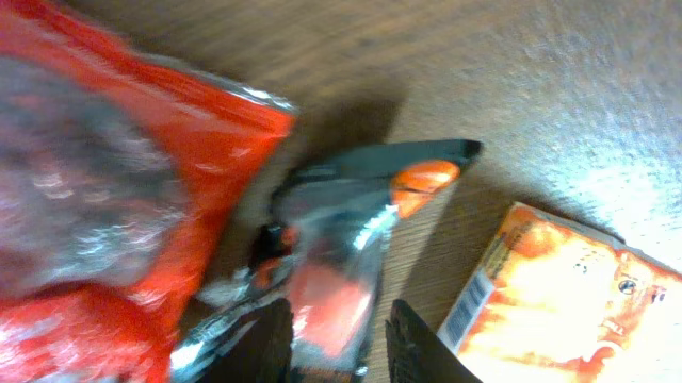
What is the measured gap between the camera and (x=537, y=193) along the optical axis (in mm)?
126

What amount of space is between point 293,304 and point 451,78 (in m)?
0.092

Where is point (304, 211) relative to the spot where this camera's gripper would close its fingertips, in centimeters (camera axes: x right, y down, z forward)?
(-1.1, -2.8, 1.6)

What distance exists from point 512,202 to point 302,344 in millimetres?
90

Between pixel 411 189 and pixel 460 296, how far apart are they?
0.061 metres

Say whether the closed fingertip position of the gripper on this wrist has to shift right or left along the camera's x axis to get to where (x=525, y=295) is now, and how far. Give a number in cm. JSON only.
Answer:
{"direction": "right", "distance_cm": 5.9}

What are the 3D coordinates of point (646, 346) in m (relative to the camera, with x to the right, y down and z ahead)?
(0.099, 0.050, 0.110)

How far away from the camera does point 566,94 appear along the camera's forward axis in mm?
116

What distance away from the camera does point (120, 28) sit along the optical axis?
122 mm

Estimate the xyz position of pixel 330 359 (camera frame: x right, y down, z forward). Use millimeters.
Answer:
(-2, 54, 109)

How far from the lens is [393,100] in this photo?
0.398ft

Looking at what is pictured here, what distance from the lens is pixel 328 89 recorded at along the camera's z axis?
0.122m

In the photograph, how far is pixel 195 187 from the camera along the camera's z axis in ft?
0.349

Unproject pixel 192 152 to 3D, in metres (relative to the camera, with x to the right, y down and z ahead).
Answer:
(-0.044, -0.011, 0.104)

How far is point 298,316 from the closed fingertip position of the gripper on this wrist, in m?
0.018

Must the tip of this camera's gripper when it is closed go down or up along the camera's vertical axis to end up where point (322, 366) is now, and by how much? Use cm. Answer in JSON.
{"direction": "down", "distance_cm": 2.1}

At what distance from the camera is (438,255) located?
0.449 ft

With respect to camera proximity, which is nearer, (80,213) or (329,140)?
(80,213)

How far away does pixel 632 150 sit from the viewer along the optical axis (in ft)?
0.391

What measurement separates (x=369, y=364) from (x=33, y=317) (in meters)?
0.122

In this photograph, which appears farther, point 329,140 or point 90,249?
point 329,140

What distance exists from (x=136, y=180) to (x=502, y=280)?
0.385 ft

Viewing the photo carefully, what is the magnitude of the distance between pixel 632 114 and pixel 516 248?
0.061 m

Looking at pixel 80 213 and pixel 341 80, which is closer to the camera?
pixel 80 213

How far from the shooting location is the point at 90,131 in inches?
3.86
